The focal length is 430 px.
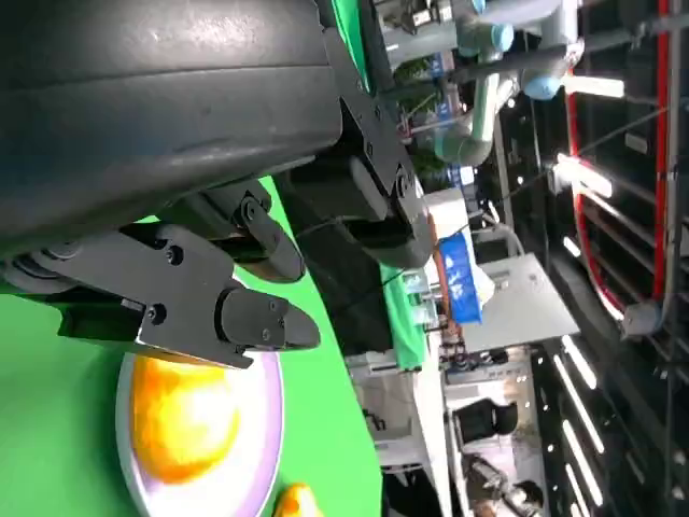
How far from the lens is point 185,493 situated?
0.282 meters

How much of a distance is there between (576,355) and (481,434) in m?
2.825

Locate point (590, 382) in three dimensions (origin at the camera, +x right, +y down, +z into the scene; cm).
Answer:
(280.5, 144.2, 490.9)

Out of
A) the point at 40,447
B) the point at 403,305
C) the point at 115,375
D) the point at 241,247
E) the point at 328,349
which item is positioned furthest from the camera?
the point at 403,305

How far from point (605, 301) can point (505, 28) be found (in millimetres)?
4467

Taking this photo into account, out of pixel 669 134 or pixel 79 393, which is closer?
pixel 79 393

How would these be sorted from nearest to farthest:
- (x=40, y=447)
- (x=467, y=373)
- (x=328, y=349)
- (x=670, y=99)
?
(x=40, y=447)
(x=328, y=349)
(x=670, y=99)
(x=467, y=373)

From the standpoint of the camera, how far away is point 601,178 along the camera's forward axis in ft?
15.173

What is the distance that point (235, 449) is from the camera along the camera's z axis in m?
0.354

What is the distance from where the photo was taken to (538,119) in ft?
17.590

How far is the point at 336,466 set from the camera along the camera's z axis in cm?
58.6

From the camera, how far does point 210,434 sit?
23.0 cm

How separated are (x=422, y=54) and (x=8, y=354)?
168.4 cm

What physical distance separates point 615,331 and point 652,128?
6.924 ft

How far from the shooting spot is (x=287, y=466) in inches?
17.46

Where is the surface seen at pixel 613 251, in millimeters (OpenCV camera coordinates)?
(3070, -99, 4914)

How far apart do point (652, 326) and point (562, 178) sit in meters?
2.275

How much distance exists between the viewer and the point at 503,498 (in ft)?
7.841

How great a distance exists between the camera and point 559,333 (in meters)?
1.296

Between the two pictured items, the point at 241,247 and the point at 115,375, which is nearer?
the point at 241,247

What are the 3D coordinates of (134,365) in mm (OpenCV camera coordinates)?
(-119, 58, 232)

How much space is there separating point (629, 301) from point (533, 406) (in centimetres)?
165.8

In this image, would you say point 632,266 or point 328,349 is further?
point 632,266
